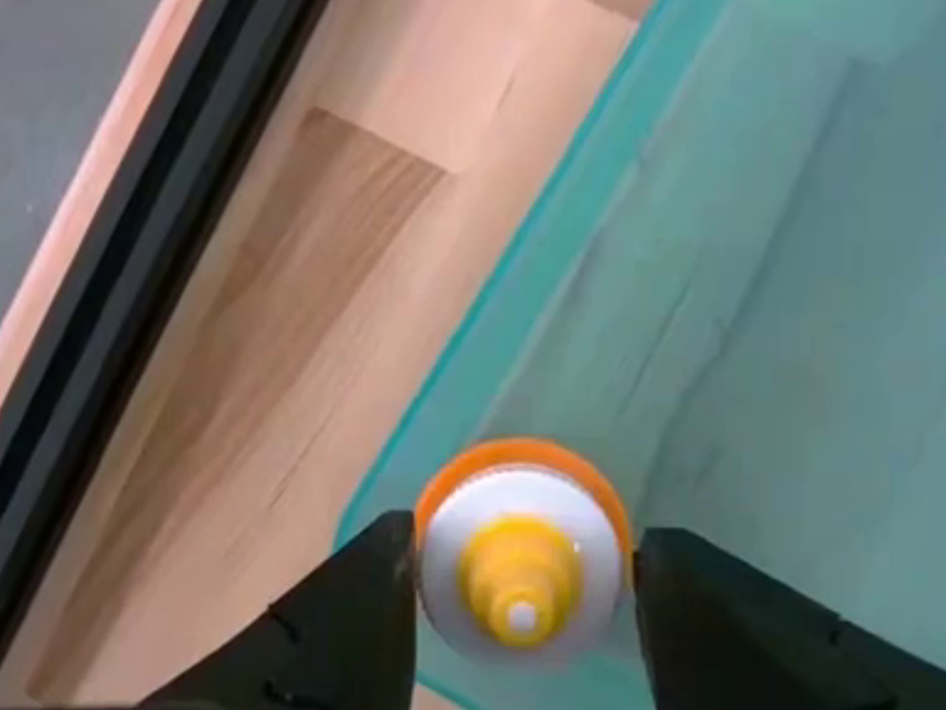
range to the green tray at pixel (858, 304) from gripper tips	0.126 meters
